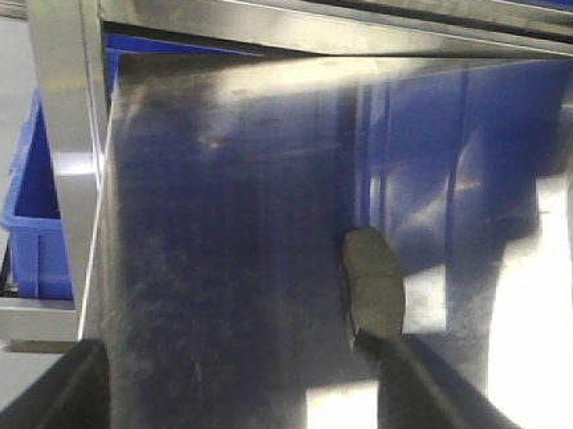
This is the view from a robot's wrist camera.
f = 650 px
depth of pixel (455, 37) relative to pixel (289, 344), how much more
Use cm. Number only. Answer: 31.1
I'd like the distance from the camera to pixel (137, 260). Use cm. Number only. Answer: 42.8
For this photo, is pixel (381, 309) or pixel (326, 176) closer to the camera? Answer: pixel (381, 309)
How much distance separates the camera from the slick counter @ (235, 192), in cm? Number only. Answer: 49.4
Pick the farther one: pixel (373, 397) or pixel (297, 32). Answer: pixel (297, 32)
